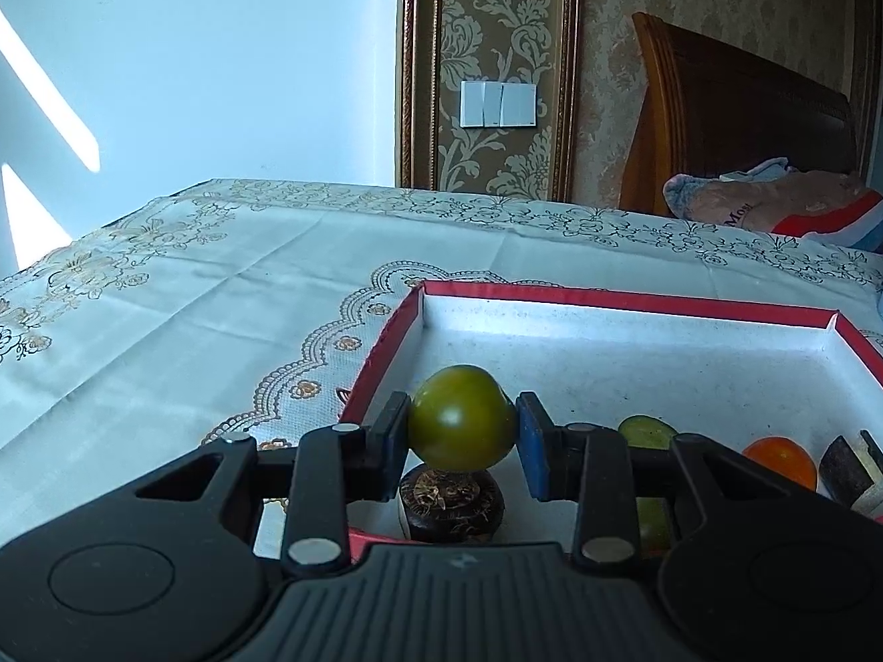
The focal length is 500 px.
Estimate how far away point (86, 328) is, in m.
0.306
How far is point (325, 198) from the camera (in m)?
0.623
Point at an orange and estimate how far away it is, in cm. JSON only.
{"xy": [777, 453], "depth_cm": 18.2}
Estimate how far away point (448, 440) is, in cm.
13.4
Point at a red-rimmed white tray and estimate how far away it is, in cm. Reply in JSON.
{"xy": [729, 371], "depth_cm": 29.1}
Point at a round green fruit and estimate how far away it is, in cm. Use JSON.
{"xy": [462, 419], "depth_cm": 13.4}
